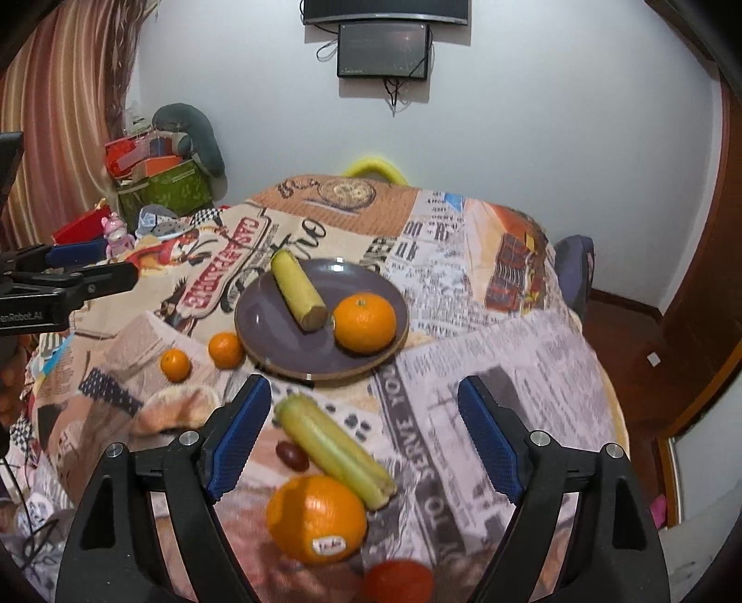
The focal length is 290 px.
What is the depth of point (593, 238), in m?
1.146
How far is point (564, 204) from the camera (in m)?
1.103
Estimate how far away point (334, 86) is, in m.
1.037
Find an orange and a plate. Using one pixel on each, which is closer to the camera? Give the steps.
Orange: at (315, 520), depth ≈ 13.4 cm
Plate: at (269, 331), depth ≈ 29.7 cm
Comparison: 13.4 < 29.7
Closer to the camera: orange
